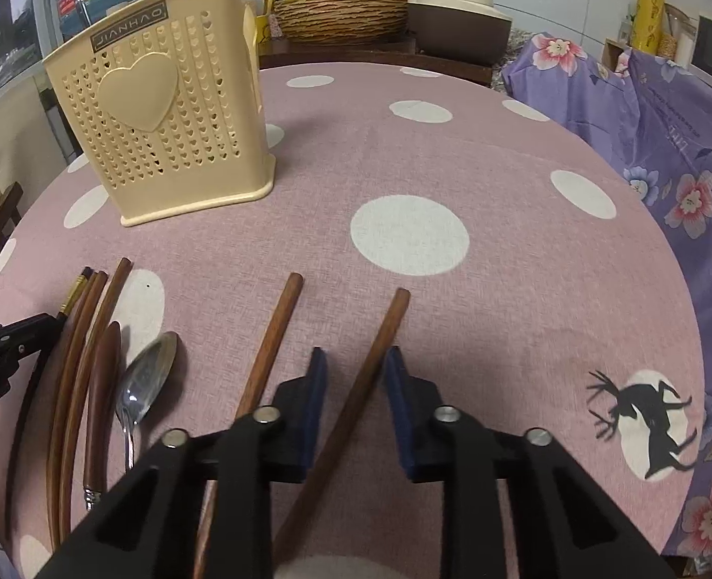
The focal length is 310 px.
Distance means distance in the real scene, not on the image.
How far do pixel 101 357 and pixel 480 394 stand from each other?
0.606 ft

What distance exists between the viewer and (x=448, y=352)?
0.441ft

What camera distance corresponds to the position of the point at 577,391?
0.116 m

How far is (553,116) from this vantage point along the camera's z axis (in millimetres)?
471

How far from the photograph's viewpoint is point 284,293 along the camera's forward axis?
147 millimetres

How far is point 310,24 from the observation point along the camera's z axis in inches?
20.90

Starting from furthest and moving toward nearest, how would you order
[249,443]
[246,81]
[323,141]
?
[323,141] → [246,81] → [249,443]

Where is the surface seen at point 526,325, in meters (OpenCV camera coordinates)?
(0.087, 0.019, 0.140)

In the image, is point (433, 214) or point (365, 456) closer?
point (365, 456)

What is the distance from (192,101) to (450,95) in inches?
13.06

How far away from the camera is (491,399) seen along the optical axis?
0.393ft

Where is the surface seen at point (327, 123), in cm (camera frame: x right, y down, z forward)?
(-2.8, -16.5, 27.4)

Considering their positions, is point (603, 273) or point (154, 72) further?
point (603, 273)

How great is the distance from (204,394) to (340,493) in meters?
0.073

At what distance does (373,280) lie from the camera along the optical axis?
0.159 metres

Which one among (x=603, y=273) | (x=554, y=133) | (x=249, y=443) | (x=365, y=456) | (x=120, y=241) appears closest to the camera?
(x=249, y=443)

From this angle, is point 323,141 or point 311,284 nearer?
point 311,284

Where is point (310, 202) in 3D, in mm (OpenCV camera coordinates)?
(-30, -58, 198)

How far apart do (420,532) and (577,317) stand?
137mm

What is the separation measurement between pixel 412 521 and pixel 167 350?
13.0 centimetres

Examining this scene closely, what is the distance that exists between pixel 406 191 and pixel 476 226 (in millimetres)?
54

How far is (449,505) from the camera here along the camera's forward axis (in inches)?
2.04

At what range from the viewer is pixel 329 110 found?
0.976 feet
